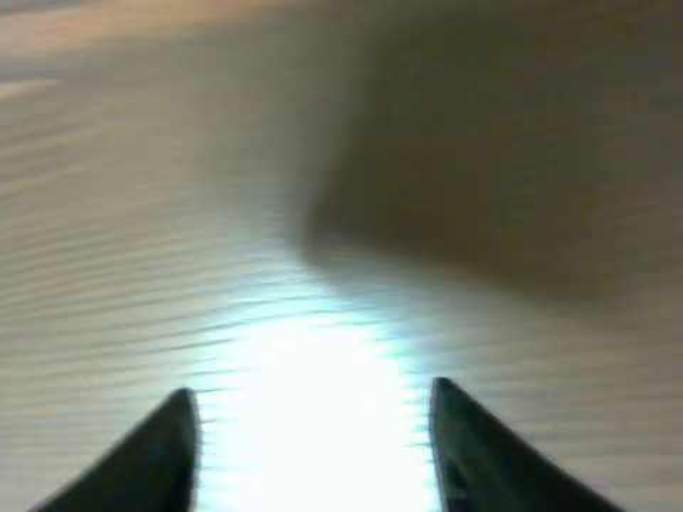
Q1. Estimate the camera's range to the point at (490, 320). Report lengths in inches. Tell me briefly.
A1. Estimated at 5.6 inches.

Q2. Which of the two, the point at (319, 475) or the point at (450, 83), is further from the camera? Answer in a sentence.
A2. The point at (319, 475) is the farther one.

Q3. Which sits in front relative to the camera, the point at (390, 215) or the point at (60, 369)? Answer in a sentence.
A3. The point at (390, 215) sits closer.

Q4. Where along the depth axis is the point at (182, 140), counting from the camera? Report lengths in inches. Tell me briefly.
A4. About 5.7 inches from the camera.

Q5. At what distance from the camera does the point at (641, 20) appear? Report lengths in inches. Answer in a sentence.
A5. Its depth is about 4.9 inches.

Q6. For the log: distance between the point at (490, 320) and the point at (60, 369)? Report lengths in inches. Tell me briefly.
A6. Best guess: 6.0 inches.

